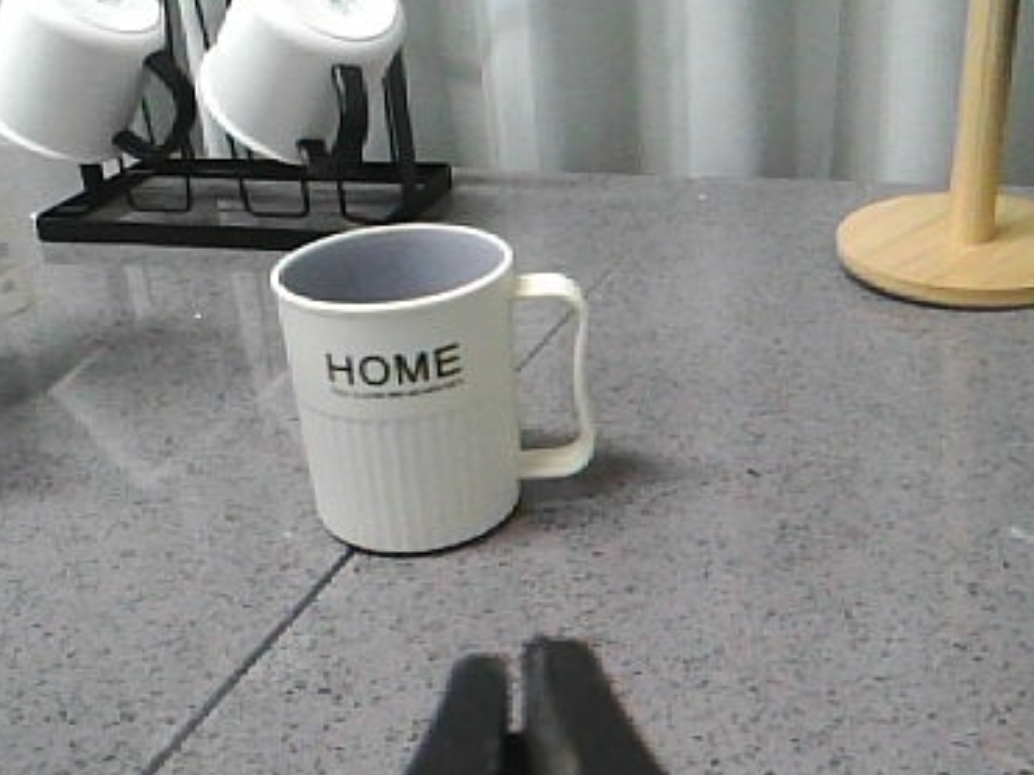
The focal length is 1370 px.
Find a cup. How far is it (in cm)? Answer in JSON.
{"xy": [394, 313], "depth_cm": 43.6}
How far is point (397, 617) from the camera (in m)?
0.45
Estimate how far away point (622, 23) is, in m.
0.86
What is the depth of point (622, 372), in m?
0.60
